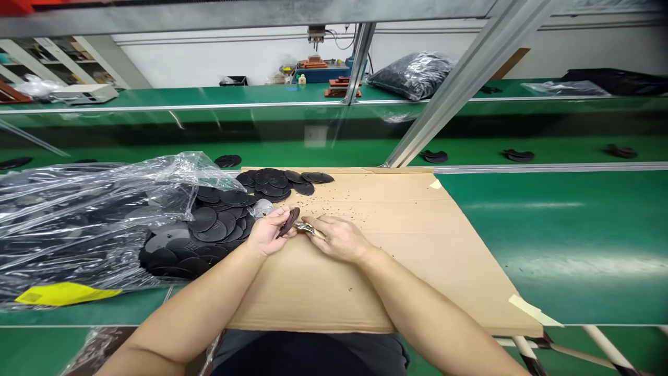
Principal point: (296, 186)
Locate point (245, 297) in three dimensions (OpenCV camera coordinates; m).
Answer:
(-0.088, 0.254, 0.283)

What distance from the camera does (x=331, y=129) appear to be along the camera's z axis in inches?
55.83

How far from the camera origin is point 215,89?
1.963 metres

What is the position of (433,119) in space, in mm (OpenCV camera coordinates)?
(260, -168, 310)

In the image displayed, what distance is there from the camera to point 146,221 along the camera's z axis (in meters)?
0.282

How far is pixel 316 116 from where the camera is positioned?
165.4 centimetres

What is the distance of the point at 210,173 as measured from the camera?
0.401 meters

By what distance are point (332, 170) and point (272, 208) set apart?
0.737 ft

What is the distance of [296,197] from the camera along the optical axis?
1.396 ft

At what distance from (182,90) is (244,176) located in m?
2.530

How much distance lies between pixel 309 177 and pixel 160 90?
2.730 meters

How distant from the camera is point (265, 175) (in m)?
0.452

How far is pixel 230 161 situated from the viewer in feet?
1.746

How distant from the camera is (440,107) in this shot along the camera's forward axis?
28.8 centimetres

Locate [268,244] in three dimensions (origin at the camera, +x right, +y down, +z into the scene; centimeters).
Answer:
(-5.1, 13.7, 29.4)

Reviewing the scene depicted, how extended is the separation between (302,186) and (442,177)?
39.5cm
